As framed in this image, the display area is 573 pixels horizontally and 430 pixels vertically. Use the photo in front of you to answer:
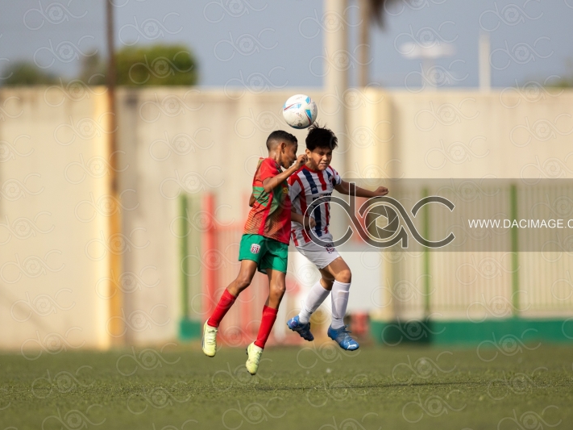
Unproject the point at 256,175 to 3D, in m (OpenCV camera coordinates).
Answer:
(-0.25, -0.34, 6.93)

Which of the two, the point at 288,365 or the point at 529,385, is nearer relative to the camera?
the point at 529,385

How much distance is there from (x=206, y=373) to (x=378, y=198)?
6530mm

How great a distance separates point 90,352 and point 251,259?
726 cm

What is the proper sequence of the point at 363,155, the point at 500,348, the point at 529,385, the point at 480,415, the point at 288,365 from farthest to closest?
the point at 363,155 → the point at 500,348 → the point at 288,365 → the point at 529,385 → the point at 480,415

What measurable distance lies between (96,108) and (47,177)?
159 cm

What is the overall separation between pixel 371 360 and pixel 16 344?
24.2 ft

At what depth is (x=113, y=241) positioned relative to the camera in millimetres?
15260

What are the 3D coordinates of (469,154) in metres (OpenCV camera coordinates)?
(3.59, -1.18, 15.94)

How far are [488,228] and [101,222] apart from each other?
23.3ft

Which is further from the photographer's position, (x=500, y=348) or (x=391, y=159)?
(x=391, y=159)

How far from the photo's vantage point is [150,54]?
35595 millimetres

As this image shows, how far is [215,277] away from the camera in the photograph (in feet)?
48.5

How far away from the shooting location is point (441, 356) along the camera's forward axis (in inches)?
449

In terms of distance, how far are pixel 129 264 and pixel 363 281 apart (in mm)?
4415

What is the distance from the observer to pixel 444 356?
37.5 ft

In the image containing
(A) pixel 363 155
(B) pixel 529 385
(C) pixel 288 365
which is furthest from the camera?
(A) pixel 363 155

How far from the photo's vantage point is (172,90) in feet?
51.4

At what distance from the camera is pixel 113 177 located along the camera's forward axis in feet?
50.0

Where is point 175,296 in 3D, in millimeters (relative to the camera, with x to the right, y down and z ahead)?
(-2101, 1537, 15394)

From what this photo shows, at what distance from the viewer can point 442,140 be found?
15960 millimetres

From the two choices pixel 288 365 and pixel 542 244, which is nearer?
pixel 288 365

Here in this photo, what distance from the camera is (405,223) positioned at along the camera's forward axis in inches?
574
